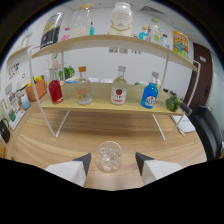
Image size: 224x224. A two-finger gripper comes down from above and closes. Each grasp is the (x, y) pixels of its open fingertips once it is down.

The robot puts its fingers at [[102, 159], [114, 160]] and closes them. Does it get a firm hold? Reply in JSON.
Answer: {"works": false, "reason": "too_narrow"}

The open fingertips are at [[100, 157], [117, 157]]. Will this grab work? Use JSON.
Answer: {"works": false, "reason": "too_narrow"}

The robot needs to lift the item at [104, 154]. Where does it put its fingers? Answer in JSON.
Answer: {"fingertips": [[93, 158], [123, 161]]}

